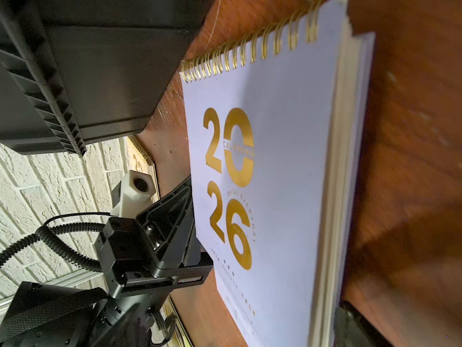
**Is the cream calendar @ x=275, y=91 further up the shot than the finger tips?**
Yes.

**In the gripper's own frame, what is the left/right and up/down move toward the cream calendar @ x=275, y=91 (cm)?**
It's 1.2 centimeters to the right and 7.6 centimeters up in the gripper's frame.

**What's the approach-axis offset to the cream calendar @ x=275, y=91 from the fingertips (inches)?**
Around 1.5 inches to go.

